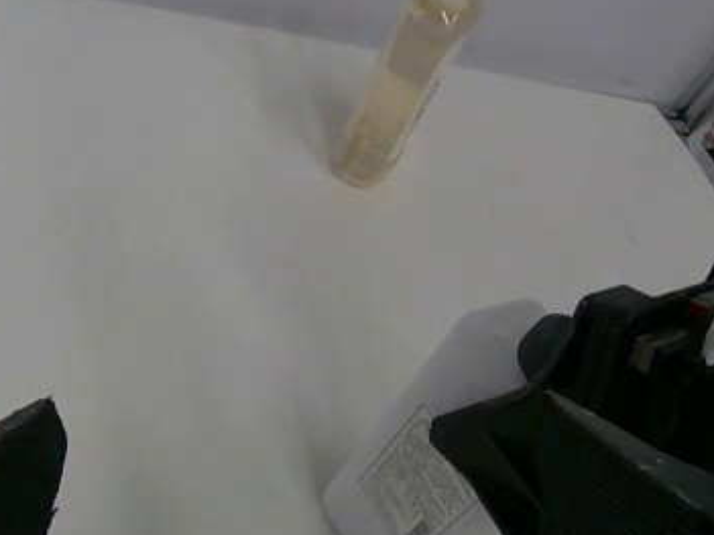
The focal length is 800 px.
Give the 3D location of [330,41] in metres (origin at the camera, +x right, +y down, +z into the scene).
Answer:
(-0.026, -0.213, 0.769)

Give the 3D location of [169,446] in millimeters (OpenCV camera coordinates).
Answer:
(-97, 93, 403)

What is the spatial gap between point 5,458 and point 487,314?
0.226 metres

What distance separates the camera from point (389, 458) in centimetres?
36.1

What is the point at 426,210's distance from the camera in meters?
0.631

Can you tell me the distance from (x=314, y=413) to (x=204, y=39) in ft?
1.215

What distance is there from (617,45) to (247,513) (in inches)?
28.04

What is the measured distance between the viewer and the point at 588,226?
710 mm

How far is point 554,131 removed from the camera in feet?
2.648

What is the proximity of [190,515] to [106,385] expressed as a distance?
8.5 cm

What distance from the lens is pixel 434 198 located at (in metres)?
0.647

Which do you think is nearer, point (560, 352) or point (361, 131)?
point (560, 352)

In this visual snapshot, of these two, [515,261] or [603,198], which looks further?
[603,198]

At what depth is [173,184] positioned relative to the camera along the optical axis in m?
0.540

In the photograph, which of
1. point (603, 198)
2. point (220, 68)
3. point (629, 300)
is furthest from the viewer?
point (603, 198)

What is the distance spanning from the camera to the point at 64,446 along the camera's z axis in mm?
150

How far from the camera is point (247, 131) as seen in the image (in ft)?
2.012

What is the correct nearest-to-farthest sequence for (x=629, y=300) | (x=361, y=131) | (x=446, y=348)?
(x=629, y=300)
(x=446, y=348)
(x=361, y=131)

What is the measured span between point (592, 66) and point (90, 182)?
2.021 ft

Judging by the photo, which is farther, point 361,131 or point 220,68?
point 220,68

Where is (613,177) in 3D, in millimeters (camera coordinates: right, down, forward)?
(245, -85, 788)

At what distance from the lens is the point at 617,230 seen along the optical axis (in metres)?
0.723

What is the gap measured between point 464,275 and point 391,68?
0.517ft
